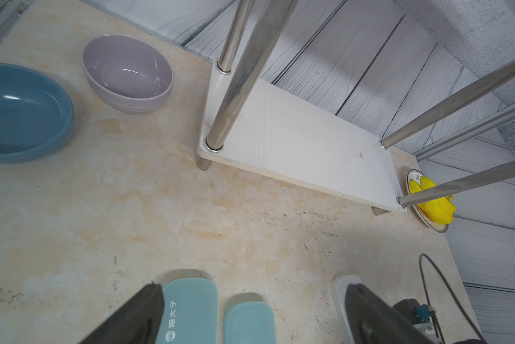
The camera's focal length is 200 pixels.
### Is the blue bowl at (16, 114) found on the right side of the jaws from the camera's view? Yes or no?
no

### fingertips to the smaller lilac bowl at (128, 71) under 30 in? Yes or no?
yes

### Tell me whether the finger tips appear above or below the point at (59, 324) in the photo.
above

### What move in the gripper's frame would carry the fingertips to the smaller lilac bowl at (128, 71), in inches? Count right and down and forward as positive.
(-7.6, -3.4, 11.5)

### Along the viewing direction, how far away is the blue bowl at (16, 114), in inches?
9.7

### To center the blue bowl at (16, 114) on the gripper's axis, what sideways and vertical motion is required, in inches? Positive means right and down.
(-11.3, -1.7)

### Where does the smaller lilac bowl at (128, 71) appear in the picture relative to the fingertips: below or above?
above

